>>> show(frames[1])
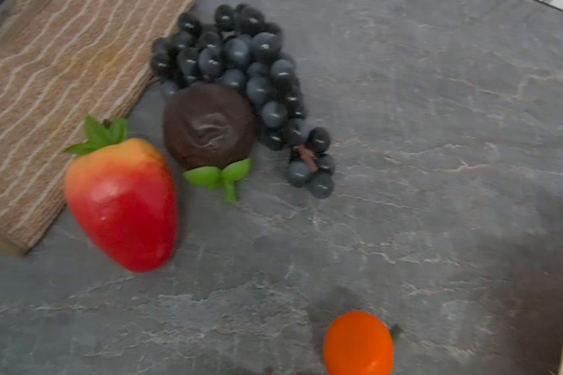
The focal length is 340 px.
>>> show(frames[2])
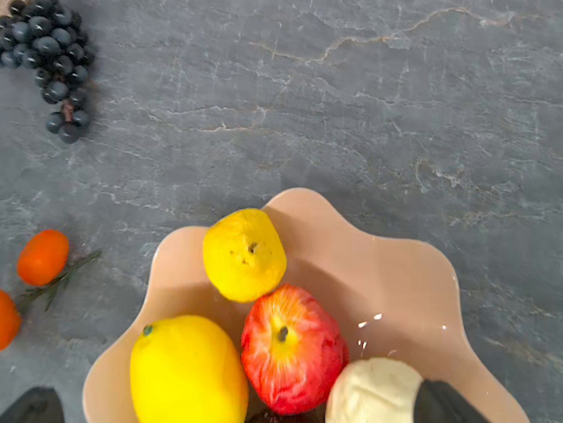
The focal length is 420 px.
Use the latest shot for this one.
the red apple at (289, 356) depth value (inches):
10
